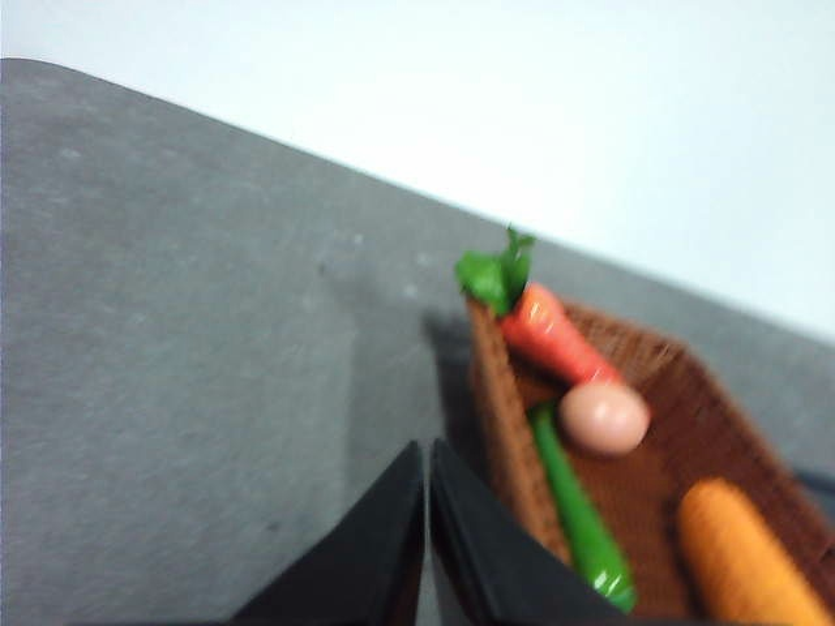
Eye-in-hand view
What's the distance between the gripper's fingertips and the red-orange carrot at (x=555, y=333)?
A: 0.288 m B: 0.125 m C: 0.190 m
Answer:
A
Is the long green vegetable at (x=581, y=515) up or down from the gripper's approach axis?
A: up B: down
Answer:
B
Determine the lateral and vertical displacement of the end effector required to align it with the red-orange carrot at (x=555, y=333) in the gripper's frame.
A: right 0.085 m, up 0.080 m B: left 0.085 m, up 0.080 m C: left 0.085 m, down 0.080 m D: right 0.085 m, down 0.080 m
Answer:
D
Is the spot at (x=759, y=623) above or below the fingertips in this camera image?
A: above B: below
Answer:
B
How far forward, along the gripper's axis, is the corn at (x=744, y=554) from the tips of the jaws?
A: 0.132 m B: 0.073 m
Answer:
A
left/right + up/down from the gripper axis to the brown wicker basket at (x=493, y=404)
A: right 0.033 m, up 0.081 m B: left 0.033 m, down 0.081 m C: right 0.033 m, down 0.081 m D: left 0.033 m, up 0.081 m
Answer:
C
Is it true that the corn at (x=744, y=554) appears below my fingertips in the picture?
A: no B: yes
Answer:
B
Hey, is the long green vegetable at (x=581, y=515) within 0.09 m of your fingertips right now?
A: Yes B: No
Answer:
B
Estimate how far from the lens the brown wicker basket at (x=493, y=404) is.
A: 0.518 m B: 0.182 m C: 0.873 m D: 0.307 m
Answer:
D
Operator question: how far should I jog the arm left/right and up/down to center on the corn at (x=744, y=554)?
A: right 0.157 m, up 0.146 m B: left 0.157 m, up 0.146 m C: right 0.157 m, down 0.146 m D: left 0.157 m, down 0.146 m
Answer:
C
